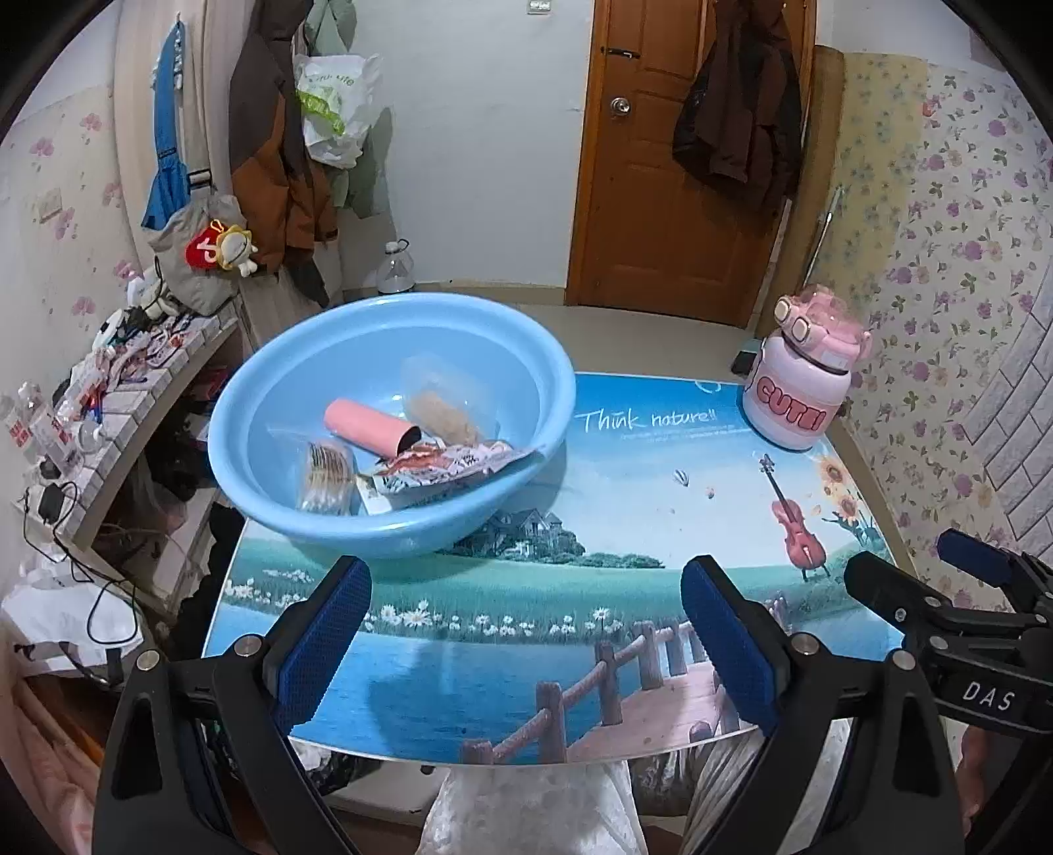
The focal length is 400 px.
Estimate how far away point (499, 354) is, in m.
0.323
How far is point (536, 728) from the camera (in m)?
0.186
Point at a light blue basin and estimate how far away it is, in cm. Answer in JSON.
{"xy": [349, 351], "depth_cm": 33.1}
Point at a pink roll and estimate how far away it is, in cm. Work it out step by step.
Location: (385, 435)
Endpoints: (364, 448), (378, 410)
Size in the image = sqrt((378 - 364)^2 + (448 - 410)^2) = 40 px
Actual size ≈ 3.2 cm
Distance = focal length * actual size / size in the image = 400 * 3.2 / 40 = 32.0 cm
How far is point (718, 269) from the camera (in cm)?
150.0
